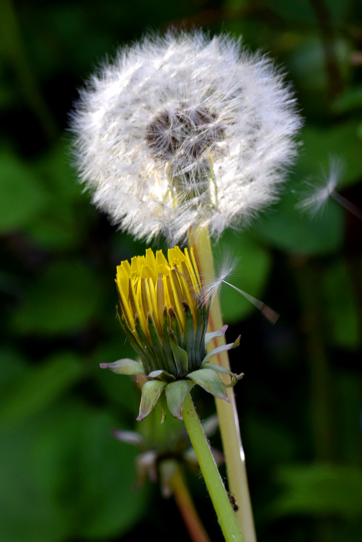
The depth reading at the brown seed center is 15.4 centimetres.
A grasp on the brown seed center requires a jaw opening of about 1.5 centimetres.
